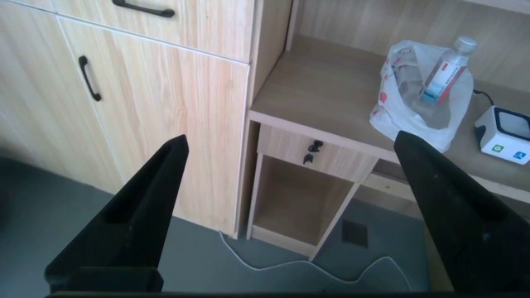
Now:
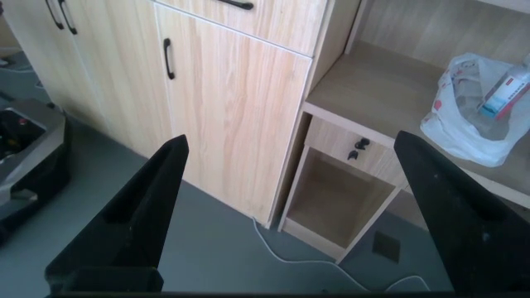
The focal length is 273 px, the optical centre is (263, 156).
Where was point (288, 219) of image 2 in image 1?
[255, 227]
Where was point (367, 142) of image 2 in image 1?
[320, 144]
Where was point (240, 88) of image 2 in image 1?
[178, 103]
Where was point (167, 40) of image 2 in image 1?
[83, 58]
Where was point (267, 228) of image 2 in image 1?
[234, 238]
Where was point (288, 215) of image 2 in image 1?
[254, 223]
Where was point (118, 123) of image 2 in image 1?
[47, 154]
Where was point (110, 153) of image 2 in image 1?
[46, 187]
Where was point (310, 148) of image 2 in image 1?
[264, 156]
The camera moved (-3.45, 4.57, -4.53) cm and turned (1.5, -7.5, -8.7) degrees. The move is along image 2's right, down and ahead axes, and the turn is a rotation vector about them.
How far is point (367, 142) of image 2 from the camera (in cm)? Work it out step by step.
Same point in image 1: (320, 144)
Lens distortion: small
Corrected for the turn = (320, 144) rotated by (-1.5, 7.5, 8.7) degrees = (359, 163)
Disparity in y = 163 − 142 = 21 px
Pixels from centre = 163 − 156 = 7 px
Depth = (focal length × move down − pixels from centre × move ahead) ÷ disparity = (273 × 4.57 − 7 × (-4.53)) ÷ 21 = (1247.61 − (-31.71)) ÷ 21 = 1279.32 ÷ 21 = 60.9 cm
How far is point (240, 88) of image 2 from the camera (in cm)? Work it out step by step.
Same point in image 1: (178, 103)
Lens distortion: small
Corrected for the turn = (178, 103) rotated by (-1.5, 7.5, 8.7) degrees = (224, 103)
Disparity in x = 224 − 240 = -16 px
Pixels from centre = 224 − 263 = -39 px
Depth = (focal length × move right − pixels from centre × move ahead) ÷ disparity = (273 × (-3.45) − (-39) × (-4.53)) ÷ (-16) = (-941.85 − 176.67) ÷ (-16) = -1118.52 ÷ (-16) = 69.9 cm
